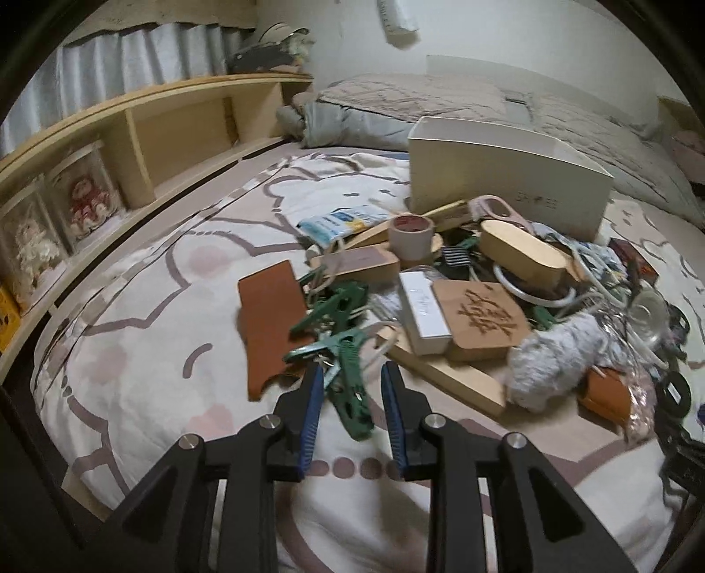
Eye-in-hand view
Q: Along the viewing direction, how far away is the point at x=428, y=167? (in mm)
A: That's 309 millimetres.
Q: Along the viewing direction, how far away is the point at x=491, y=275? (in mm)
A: That's 226 millimetres.
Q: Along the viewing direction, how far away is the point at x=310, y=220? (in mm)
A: That's 298 millimetres.
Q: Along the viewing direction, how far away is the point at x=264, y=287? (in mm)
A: That's 191 millimetres.
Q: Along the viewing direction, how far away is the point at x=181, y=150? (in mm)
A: That's 720 millimetres.
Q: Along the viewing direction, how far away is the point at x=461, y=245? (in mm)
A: That's 237 millimetres.
